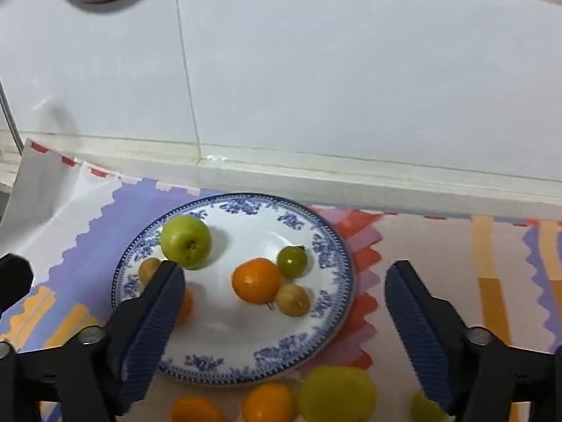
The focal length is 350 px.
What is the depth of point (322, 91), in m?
0.324
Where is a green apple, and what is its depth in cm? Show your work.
Position in the image: (185, 240)
Opposite edges: (186, 214), (186, 269)
Apparent span = 269 - 214 = 55 px
Real span ≈ 5.0 cm
Depth = focal length × real span / apparent span = 350 × 5.0 / 55 = 31.8 cm
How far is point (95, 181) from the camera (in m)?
0.422
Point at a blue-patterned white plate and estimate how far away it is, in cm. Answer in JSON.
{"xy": [218, 353], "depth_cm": 23.6}
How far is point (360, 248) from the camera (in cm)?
33.3
